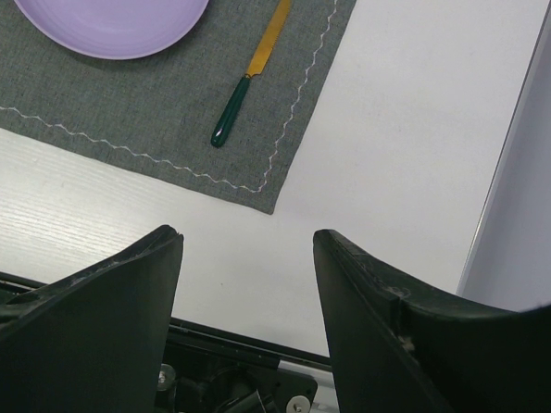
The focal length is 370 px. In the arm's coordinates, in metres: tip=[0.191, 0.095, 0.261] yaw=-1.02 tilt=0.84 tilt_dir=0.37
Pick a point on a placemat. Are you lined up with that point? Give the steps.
Placemat: pixel (142, 116)
Where the gripper would land if it went straight down: (205, 193)
Error right in the picture ≈ -0.066 m
Error up in the picture ≈ 0.082 m
Picture right, in the arm's axes = (cos(yaw), sin(yaw)) = (cos(-1.02), sin(-1.02)) = (0.523, -0.852)
Picture up, in the arm's axes = (-sin(yaw), cos(yaw)) = (0.852, 0.523)
Move = error right × picture right + error up × picture up = -0.066 × (0.523, -0.852) + 0.082 × (0.852, 0.523) = (0.035, 0.099) m
Goal = tip + move = (0.191, 0.095) + (0.035, 0.099) = (0.226, 0.194) m
Distance to move = √(0.035² + 0.099²) = 0.105 m
Lined up (within 0.02 m)? 0.105 ≥ 0.02, so no
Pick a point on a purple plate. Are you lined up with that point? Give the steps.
Purple plate: pixel (113, 14)
Where the gripper would land if it went straight down: (205, 193)
Error right in the picture ≈ -0.093 m
Error up in the picture ≈ 0.184 m
Picture right, in the arm's axes = (cos(yaw), sin(yaw)) = (cos(-1.02), sin(-1.02)) = (0.523, -0.852)
Picture up, in the arm's axes = (-sin(yaw), cos(yaw)) = (0.852, 0.523)
Move = error right × picture right + error up × picture up = -0.093 × (0.523, -0.852) + 0.184 × (0.852, 0.523) = (0.108, 0.175) m
Goal = tip + move = (0.191, 0.095) + (0.108, 0.175) = (0.299, 0.270) m
Distance to move = √(0.108² + 0.175²) = 0.206 m
Lined up (within 0.02 m)? 0.206 ≥ 0.02, so no
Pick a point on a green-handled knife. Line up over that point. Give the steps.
Green-handled knife: pixel (269, 37)
Where the gripper would land if it went straight down: (205, 193)
Error right in the picture ≈ 0.071 m
Error up in the picture ≈ 0.173 m
Picture right, in the arm's axes = (cos(yaw), sin(yaw)) = (cos(-1.02), sin(-1.02)) = (0.523, -0.852)
Picture up, in the arm's axes = (-sin(yaw), cos(yaw)) = (0.852, 0.523)
Move = error right × picture right + error up × picture up = 0.071 × (0.523, -0.852) + 0.173 × (0.852, 0.523) = (0.185, 0.030) m
Goal = tip + move = (0.191, 0.095) + (0.185, 0.030) = (0.376, 0.125) m
Distance to move = √(0.185² + 0.030²) = 0.187 m
Lined up before the move (within 0.02 m)? 0.187 ≥ 0.02, so no
